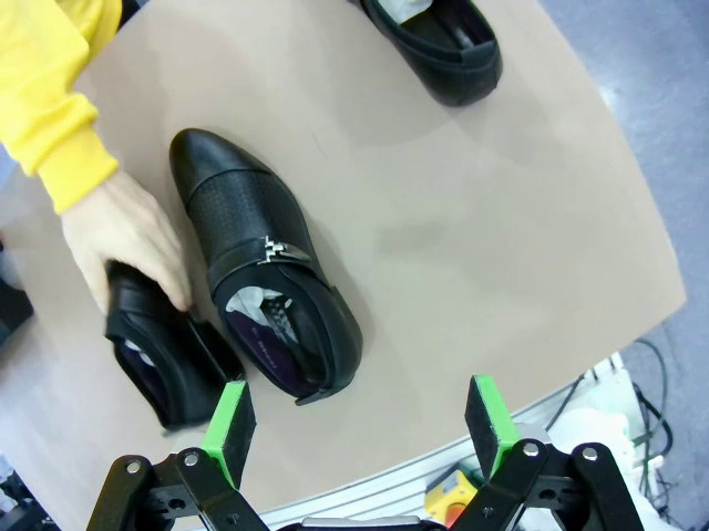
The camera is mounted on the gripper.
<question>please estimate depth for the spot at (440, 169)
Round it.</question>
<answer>0.33 m</answer>
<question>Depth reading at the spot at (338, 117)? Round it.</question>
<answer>0.34 m</answer>
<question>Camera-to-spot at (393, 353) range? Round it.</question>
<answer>0.38 m</answer>
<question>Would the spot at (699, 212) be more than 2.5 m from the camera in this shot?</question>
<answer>no</answer>
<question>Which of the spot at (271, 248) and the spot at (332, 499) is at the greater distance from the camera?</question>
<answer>the spot at (332, 499)</answer>
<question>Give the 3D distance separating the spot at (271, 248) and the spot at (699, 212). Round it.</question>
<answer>1.47 m</answer>
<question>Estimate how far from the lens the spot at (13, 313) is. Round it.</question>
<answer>0.42 m</answer>
